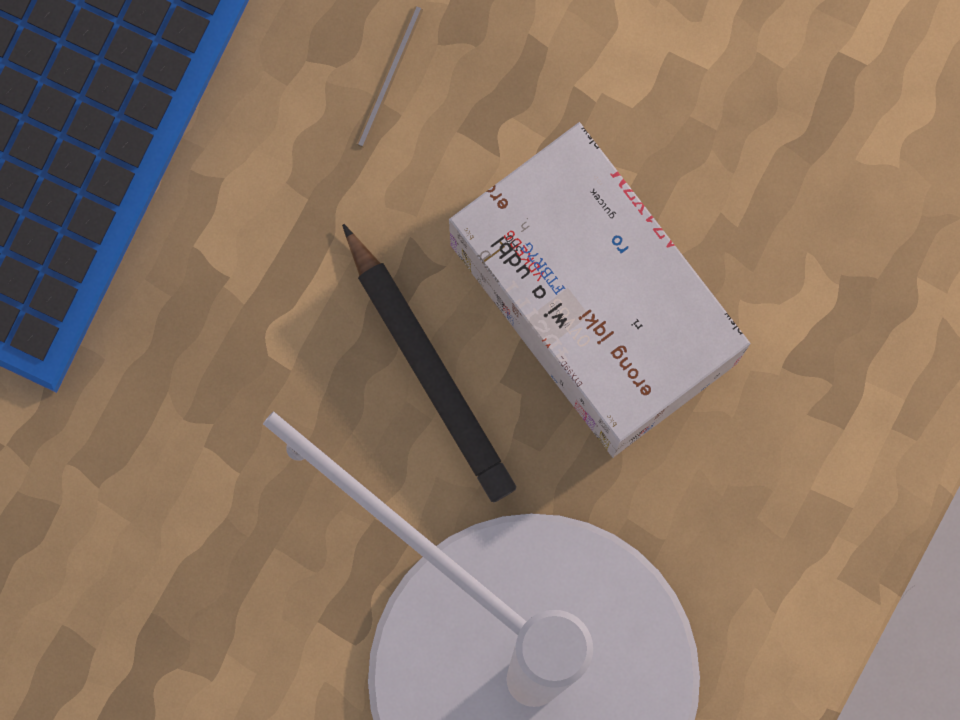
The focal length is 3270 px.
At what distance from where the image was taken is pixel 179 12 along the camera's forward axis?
1451mm

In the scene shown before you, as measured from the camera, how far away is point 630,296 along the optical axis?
1378mm

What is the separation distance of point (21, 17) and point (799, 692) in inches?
17.90

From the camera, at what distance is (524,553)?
1.425m

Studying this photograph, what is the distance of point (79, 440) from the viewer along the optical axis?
1.445 m

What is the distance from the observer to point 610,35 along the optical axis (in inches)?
57.76

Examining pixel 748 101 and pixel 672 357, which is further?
pixel 748 101

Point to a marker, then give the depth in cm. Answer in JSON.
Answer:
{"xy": [431, 371], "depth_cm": 143.6}

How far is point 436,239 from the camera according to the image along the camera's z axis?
1.456 meters

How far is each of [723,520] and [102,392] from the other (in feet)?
0.919

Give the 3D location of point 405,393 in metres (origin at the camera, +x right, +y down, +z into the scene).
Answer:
(-0.033, 0.015, 1.448)

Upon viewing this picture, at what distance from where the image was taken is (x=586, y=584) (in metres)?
1.424

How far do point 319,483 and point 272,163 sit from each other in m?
0.145

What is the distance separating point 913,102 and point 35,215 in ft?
1.292

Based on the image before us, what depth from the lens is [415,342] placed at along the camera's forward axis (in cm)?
143.7

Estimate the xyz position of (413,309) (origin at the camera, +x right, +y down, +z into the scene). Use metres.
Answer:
(-0.030, -0.022, 1.452)
